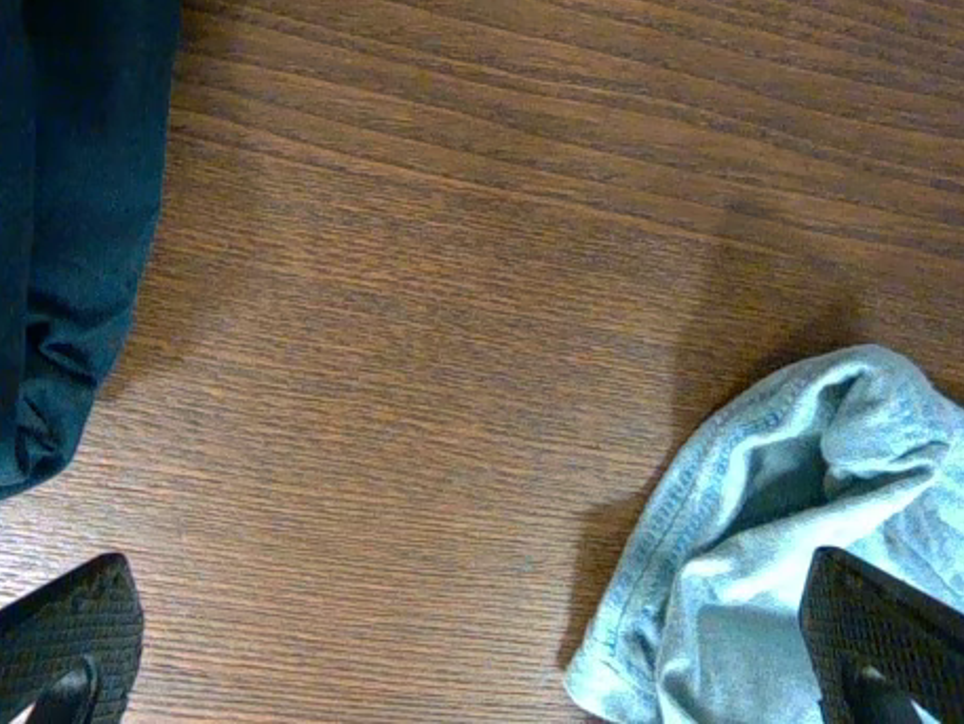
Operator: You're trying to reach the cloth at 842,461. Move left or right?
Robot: Right.
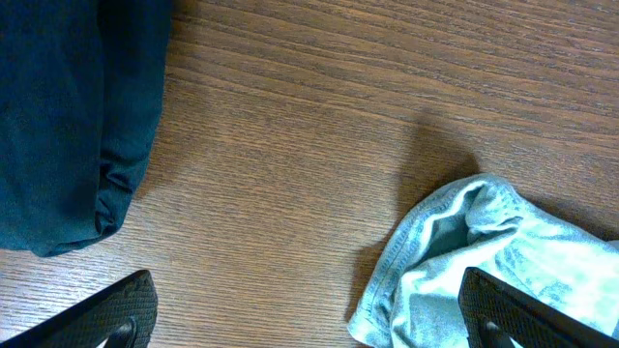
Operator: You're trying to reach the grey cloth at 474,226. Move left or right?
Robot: Right.
